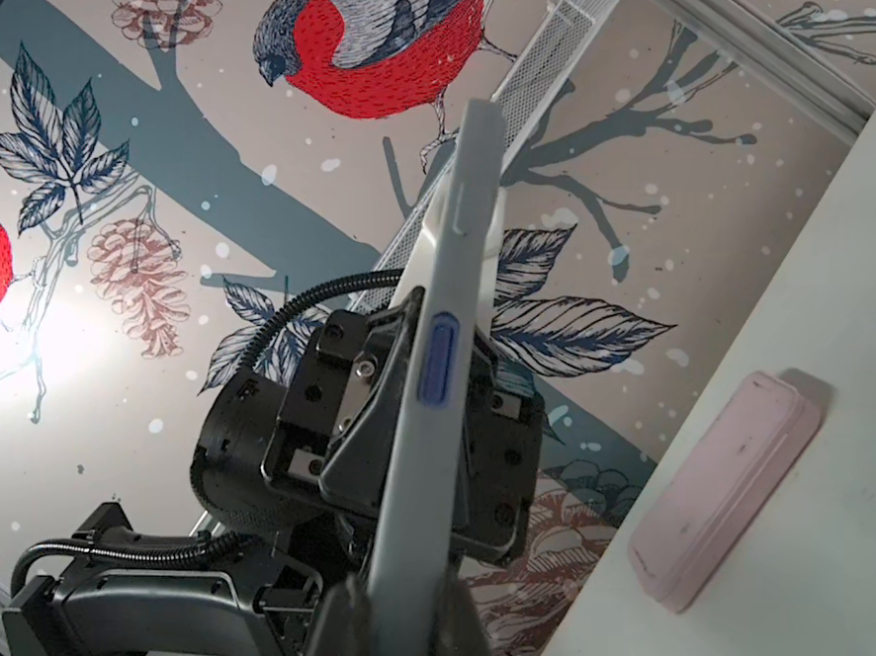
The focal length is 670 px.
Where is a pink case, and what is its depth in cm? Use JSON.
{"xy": [734, 466], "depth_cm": 55.4}
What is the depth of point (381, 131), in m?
0.828
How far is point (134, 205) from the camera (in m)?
0.823
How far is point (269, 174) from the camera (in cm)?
82.6
